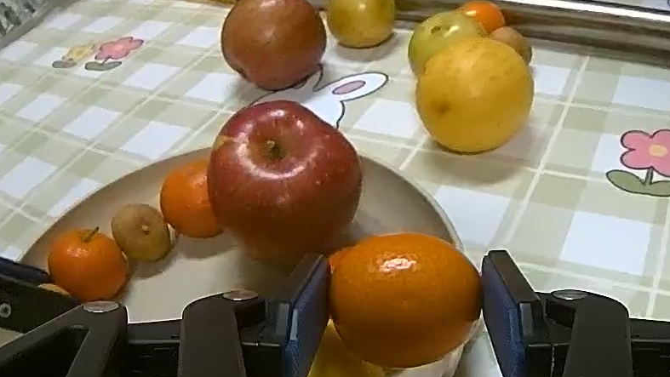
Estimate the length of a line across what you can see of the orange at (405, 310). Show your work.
True size ≈ 2.9 cm
Endpoints: (405, 233), (405, 367)
Size in the image = 367 - 233 = 134 px
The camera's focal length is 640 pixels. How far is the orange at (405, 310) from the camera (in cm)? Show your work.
Distance = focal length * true size / size in the image = 640 * 2.9 / 134 = 13.9 cm
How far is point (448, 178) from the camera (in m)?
0.308
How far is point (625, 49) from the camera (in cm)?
38.8
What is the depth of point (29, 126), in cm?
39.5
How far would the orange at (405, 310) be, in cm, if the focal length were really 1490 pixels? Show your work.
Distance = focal length * true size / size in the image = 1490 * 2.9 / 134 = 32.2 cm
